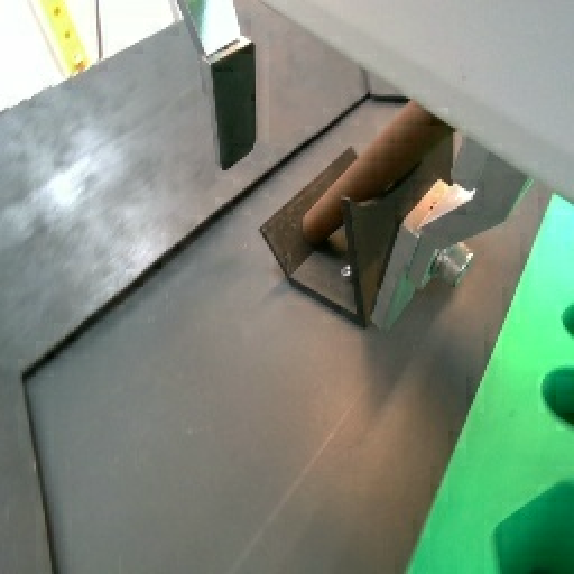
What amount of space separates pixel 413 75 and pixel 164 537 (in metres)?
0.20

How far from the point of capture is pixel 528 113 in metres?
0.06

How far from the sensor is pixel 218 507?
0.626ft

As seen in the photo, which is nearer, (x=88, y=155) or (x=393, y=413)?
(x=393, y=413)

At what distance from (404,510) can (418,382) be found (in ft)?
0.19

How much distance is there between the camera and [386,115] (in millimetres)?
462

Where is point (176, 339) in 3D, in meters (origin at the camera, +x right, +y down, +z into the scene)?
(-0.088, 0.032, 0.294)

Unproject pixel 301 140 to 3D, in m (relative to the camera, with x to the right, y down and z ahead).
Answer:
(0.028, -0.147, 0.462)

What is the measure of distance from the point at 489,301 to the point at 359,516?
0.446 feet

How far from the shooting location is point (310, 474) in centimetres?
18.8

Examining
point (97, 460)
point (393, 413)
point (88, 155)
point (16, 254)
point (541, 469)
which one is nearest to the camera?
point (541, 469)

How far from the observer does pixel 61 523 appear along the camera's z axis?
8.39 inches

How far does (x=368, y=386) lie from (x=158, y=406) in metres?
0.15

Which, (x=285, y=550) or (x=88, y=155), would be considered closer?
(x=285, y=550)

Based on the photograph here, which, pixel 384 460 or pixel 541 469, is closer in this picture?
pixel 541 469

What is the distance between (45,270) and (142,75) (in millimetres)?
208

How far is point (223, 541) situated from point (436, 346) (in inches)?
5.85

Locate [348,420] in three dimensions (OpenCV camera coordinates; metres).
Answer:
(0.039, 0.056, 0.201)

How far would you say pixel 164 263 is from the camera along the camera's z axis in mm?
382

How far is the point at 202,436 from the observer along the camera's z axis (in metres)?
0.22

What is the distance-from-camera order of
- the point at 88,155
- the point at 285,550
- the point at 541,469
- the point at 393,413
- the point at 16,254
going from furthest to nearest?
1. the point at 88,155
2. the point at 16,254
3. the point at 393,413
4. the point at 285,550
5. the point at 541,469

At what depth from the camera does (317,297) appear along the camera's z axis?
27.2 centimetres

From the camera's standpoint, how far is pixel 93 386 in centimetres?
28.7
